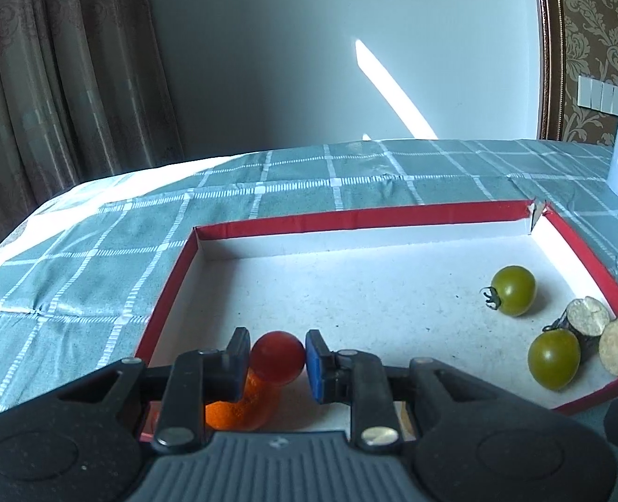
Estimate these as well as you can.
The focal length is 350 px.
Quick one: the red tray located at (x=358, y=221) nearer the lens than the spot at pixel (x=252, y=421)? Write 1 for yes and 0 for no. 0
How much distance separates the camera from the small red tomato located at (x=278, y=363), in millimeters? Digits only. 133
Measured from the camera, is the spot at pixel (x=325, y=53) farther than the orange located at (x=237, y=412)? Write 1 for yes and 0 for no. 1
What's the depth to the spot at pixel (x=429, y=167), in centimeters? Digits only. 44
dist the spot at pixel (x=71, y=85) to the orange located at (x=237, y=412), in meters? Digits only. 0.96
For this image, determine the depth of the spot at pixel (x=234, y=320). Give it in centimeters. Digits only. 23
